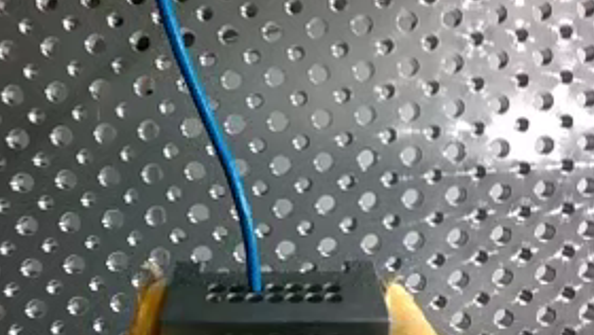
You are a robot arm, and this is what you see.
The distance of pixel <68, 204> from the connector at <274, 314> is about 206 mm.
The estimated depth of the connector at <274, 314> from the camera is 113 mm.
The camera is separated from pixel <54, 174> by 291 mm.
